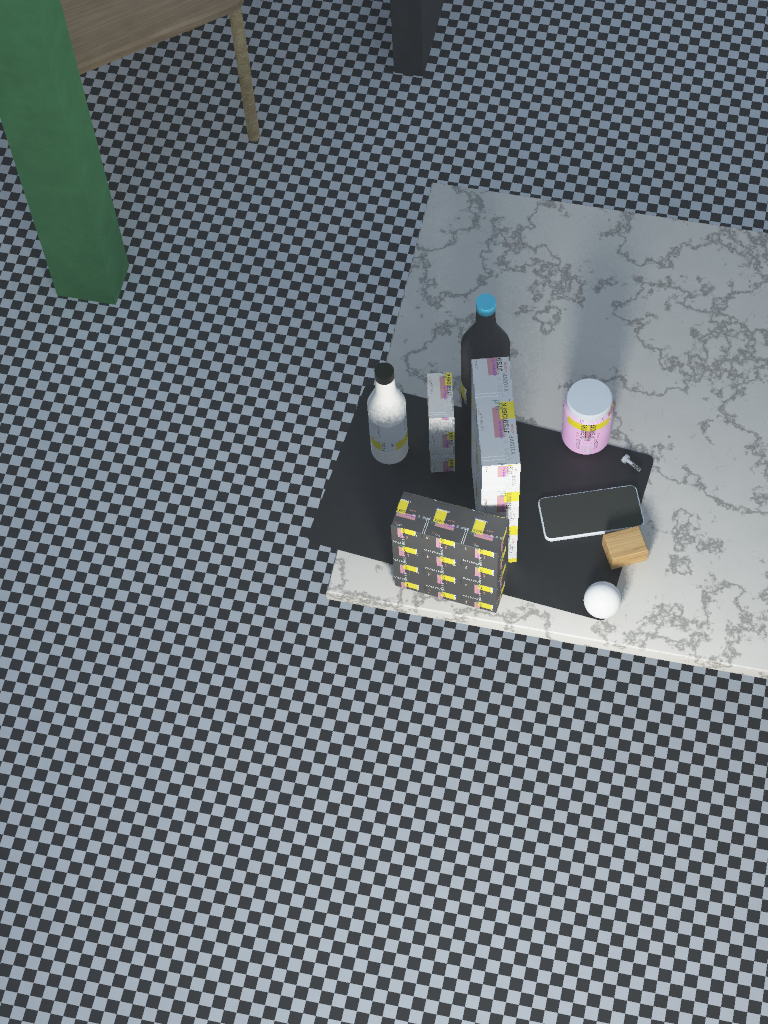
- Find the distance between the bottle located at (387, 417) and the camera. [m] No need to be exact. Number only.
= 3.0
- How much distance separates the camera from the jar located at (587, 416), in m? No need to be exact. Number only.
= 3.1
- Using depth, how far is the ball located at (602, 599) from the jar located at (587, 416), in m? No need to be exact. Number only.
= 0.3
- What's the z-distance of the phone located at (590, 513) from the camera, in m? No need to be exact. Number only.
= 3.1
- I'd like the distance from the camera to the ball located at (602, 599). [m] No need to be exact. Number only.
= 3.0
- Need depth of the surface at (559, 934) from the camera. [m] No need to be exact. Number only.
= 3.6
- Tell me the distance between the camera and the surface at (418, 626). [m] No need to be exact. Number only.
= 3.9
